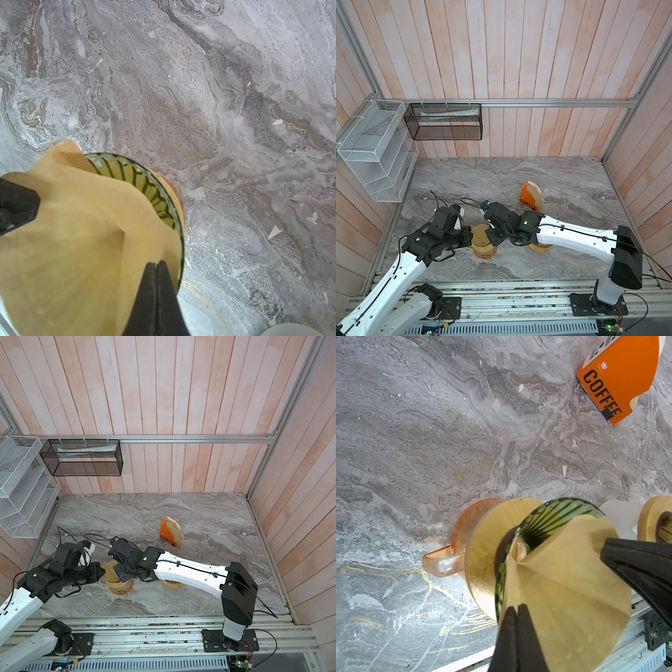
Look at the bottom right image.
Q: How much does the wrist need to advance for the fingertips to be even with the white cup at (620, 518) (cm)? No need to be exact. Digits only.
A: 19
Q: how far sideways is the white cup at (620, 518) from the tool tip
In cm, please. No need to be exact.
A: 16 to the right
